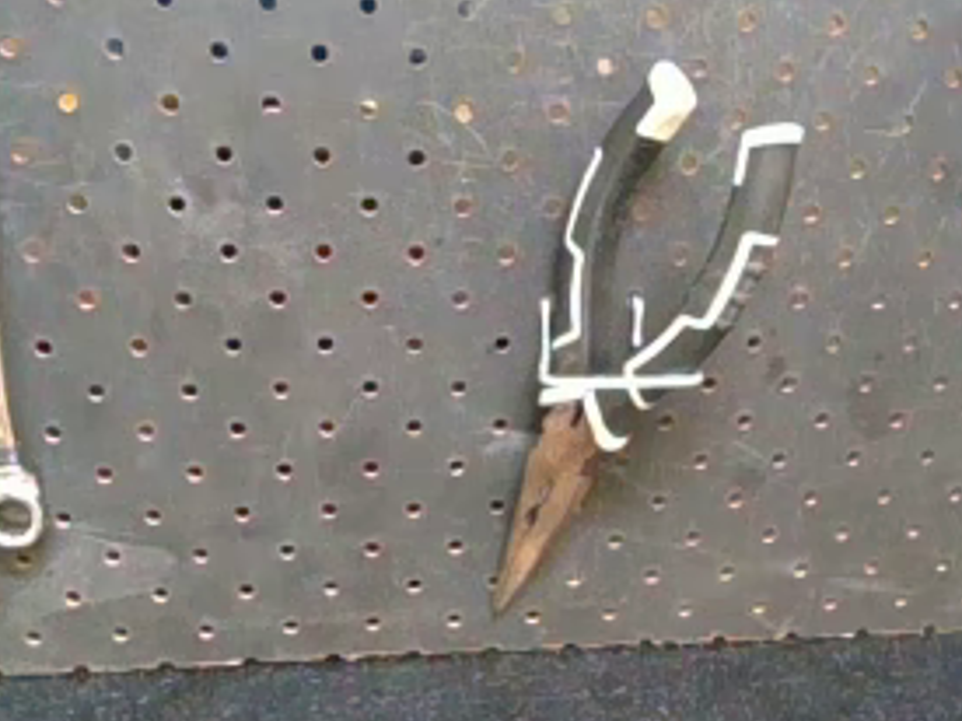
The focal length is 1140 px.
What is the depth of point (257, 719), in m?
0.339
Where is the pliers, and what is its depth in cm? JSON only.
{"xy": [610, 365], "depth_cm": 33.4}
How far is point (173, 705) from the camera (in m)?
0.343
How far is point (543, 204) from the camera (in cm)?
32.1
